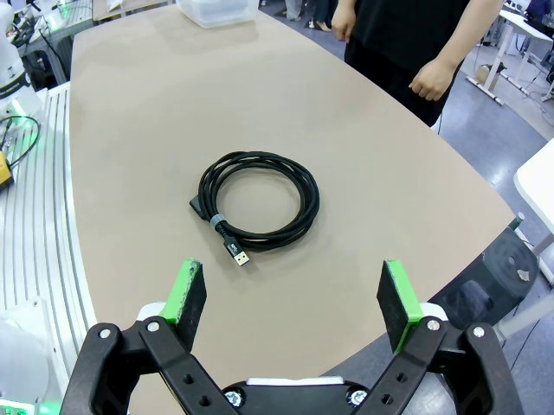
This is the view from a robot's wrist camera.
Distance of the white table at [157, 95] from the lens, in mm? The camera is 538 millimetres from the white table at [157, 95].
